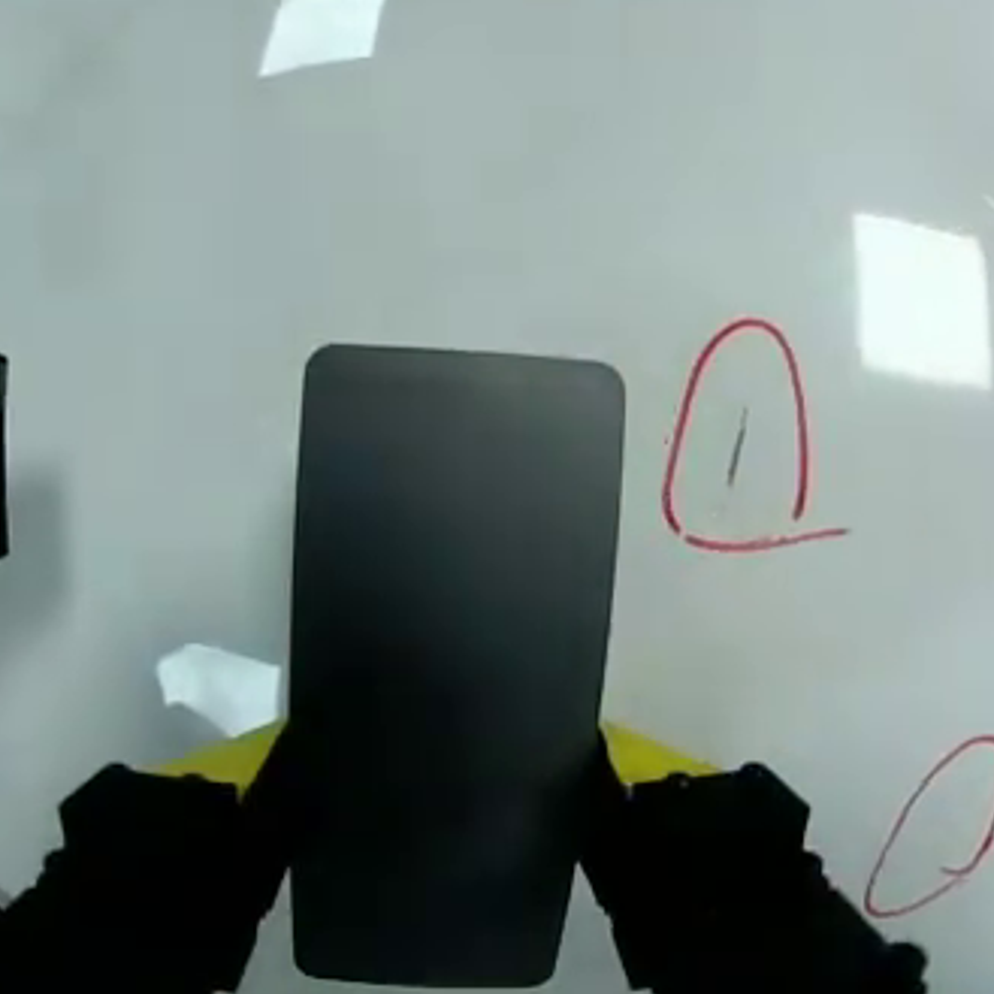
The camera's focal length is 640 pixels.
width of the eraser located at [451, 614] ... 4.4 centimetres.
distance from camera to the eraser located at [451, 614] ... 8.6 centimetres.
